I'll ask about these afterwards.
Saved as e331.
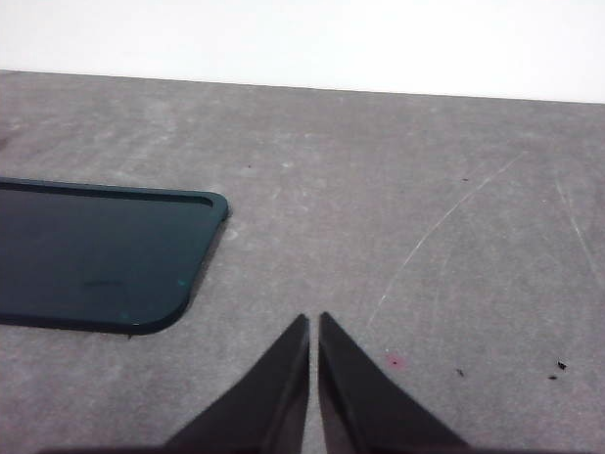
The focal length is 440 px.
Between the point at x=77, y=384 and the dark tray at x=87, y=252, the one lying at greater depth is the dark tray at x=87, y=252.
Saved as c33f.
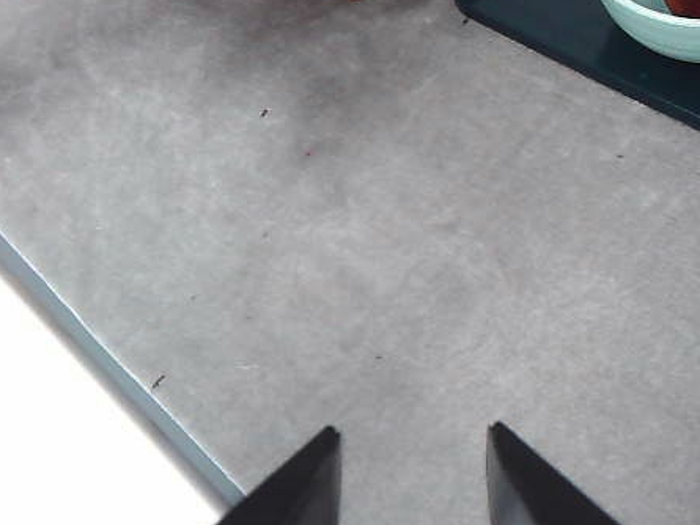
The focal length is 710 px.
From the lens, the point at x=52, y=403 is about 38.2 centimeters away.
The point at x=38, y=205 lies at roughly 44.7 centimeters from the camera.
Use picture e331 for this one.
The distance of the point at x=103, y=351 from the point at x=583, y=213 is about 41.2 centimeters.
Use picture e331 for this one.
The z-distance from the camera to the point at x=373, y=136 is 54.6 centimeters.
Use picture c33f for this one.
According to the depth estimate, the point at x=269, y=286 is 36.0 centimeters from the camera.
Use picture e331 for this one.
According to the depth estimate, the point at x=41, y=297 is 29.1 centimeters from the camera.
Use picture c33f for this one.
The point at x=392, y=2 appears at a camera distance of 40.4 centimeters.
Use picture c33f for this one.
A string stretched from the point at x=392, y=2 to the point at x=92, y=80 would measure 20.3 centimeters.
